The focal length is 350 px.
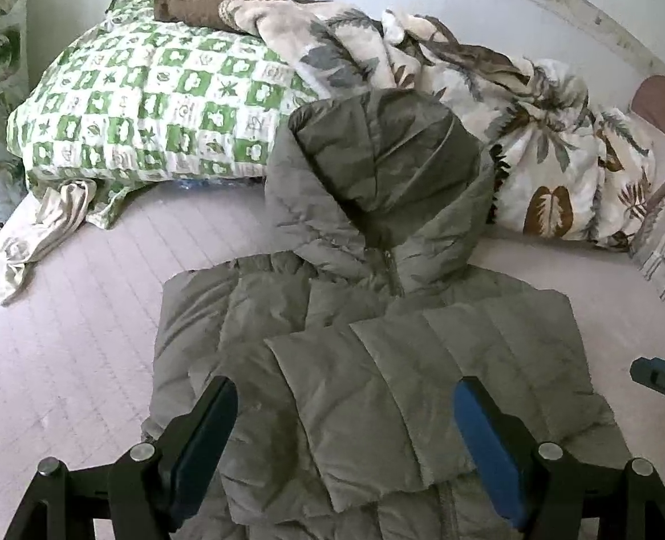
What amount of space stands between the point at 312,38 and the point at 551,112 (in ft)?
1.883

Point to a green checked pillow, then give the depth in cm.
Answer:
(145,108), 37.4 cm

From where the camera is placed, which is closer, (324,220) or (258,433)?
(258,433)

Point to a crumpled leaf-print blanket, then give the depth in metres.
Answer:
(516, 125), 0.534 metres

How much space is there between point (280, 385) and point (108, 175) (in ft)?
1.344

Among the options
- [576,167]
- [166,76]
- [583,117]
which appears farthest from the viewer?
[583,117]

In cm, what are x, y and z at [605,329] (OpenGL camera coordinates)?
(47.3, -9.7, -46.4)

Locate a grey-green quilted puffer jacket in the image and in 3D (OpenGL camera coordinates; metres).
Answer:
(379, 354), at (0.039, -0.069, -0.281)

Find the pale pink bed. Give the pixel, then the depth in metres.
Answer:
[60, 331], 0.308 metres

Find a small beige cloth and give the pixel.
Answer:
[43, 233]

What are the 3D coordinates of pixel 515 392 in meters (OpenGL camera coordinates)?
(0.168, -0.111, -0.277)

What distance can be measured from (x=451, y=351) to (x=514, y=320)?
100 millimetres

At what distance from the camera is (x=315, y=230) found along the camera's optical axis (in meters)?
0.406

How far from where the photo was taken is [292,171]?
0.386 meters

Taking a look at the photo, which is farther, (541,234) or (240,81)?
(541,234)

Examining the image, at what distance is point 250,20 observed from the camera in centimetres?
38.5

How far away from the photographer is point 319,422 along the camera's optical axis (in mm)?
234

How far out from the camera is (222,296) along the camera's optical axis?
1.021 ft

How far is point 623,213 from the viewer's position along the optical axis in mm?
594

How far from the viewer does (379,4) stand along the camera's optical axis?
0.575 meters

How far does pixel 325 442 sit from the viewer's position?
22.7cm

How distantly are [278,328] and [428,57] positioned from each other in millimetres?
584
